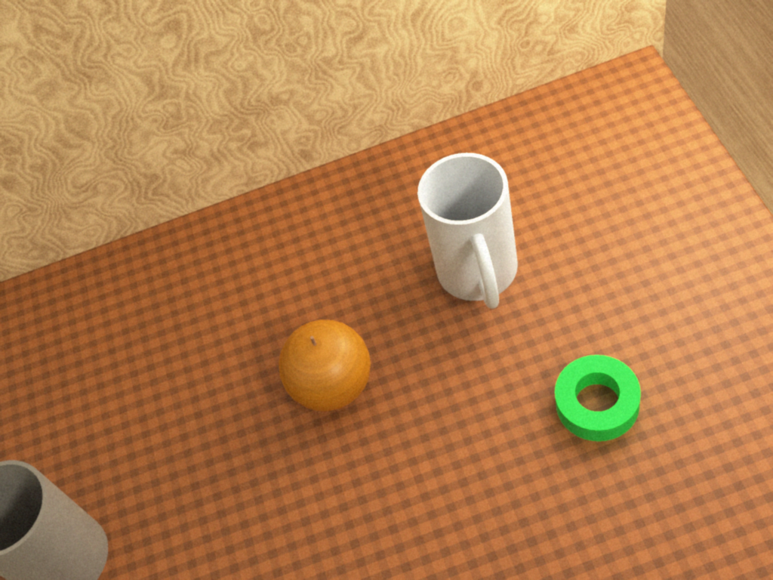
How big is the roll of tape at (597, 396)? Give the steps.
True span ~ 6.4 cm
Edges: (597, 355), (597, 441)
Span in pixels = 441 - 355 = 86 px
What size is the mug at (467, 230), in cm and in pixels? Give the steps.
True span ~ 11.9 cm
Edges: (458, 154), (476, 299)
Span in pixels = sqrt((476 - 458)**2 + (299 - 154)**2) = 146 px
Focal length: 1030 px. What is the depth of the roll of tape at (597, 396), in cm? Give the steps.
Depth = focal length * true span / span in pixels = 1030 * 6.4 / 86 = 76.7 cm
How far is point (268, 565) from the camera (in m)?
0.736
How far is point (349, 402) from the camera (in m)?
0.771
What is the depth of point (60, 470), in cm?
80.9
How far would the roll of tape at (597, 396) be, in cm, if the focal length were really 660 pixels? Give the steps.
Depth = focal length * true span / span in pixels = 660 * 6.4 / 86 = 49.1 cm
